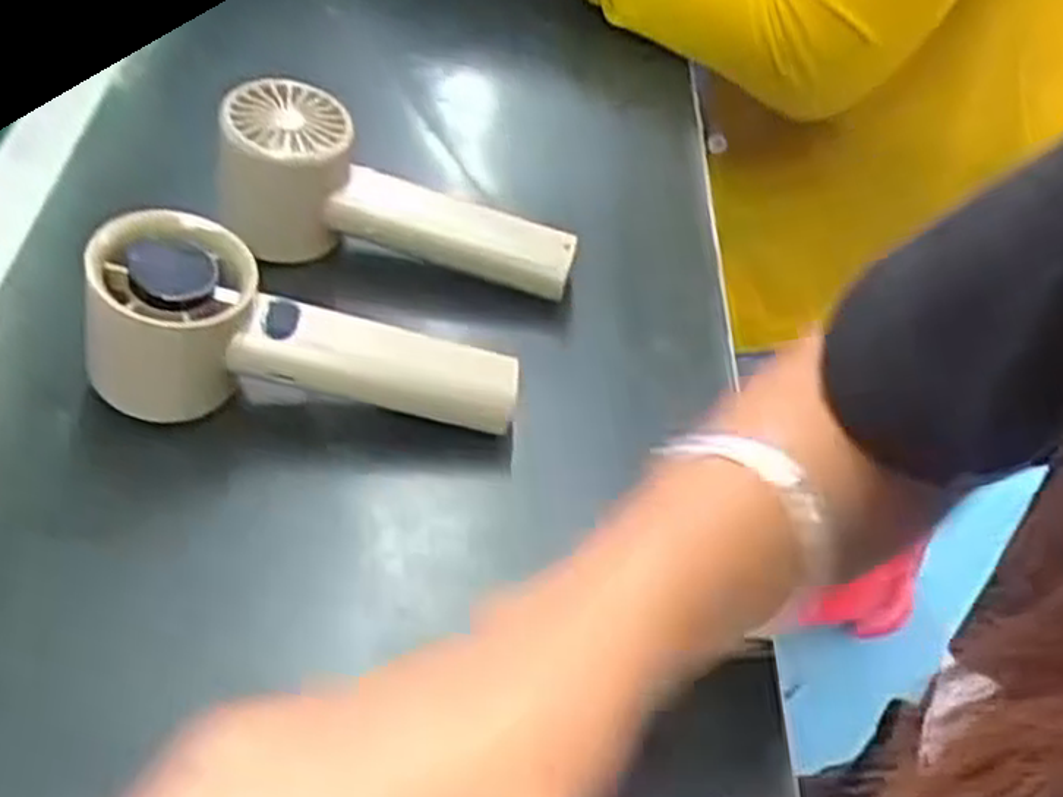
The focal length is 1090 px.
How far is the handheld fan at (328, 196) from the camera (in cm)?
48.5
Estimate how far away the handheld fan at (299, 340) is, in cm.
41.6
